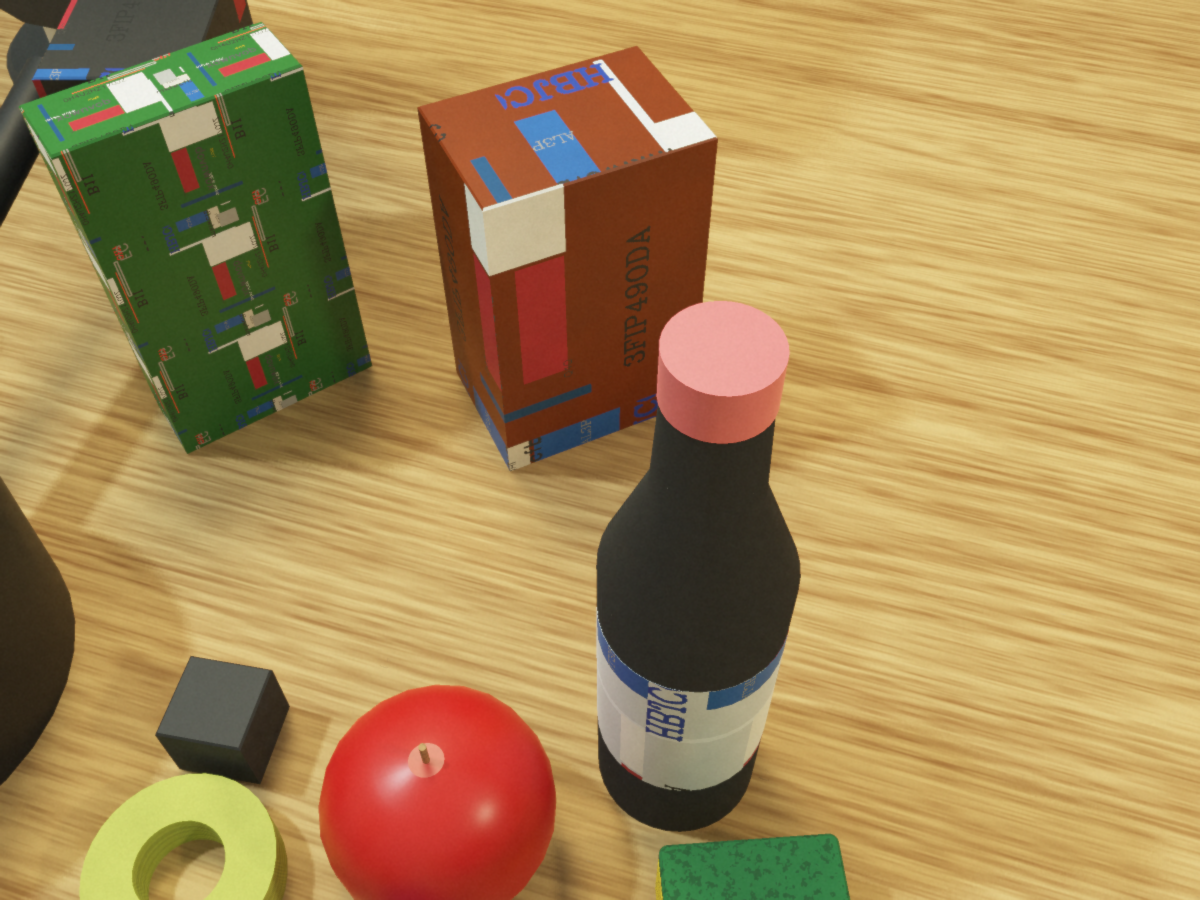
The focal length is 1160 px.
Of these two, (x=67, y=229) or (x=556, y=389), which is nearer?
(x=556, y=389)

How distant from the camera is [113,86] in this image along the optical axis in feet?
1.418

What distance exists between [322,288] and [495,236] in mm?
130

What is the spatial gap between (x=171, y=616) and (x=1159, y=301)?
1.656 feet

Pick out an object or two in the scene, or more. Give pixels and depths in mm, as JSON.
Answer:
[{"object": "bottle", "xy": [697, 578], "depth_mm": 309}, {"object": "cube", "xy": [224, 719], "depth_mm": 425}]

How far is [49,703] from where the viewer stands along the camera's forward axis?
1.502 feet

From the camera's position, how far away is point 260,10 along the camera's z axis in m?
0.770

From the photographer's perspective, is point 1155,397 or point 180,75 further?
point 1155,397

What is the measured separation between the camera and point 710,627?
0.318m

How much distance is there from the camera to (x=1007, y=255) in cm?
62.4

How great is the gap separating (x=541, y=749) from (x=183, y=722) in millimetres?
134

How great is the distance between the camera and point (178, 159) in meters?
0.437

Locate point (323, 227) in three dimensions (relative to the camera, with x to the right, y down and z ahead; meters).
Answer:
(-0.118, -0.095, 0.499)

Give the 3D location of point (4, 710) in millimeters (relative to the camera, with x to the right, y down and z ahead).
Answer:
(-220, 96, 430)

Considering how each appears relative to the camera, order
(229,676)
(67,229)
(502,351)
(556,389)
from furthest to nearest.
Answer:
(67,229) → (556,389) → (502,351) → (229,676)

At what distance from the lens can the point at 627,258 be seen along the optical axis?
46.5 cm

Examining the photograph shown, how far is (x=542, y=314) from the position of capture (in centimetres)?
46.7

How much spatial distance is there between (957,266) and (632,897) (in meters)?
0.372
